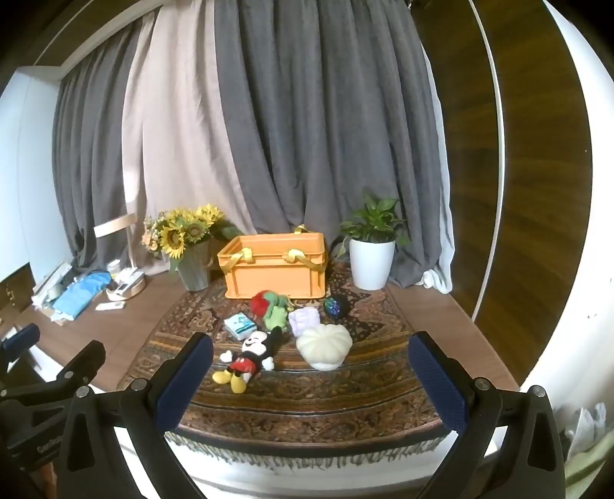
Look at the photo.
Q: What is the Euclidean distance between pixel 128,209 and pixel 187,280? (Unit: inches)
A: 17.1 inches
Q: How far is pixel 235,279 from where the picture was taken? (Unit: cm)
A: 63.7 centimetres
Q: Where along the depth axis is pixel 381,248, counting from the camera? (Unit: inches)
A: 24.5 inches
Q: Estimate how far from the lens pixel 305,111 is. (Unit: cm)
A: 62.3 centimetres
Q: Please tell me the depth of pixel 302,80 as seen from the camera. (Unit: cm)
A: 58.2 centimetres
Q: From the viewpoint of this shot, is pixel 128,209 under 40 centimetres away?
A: no
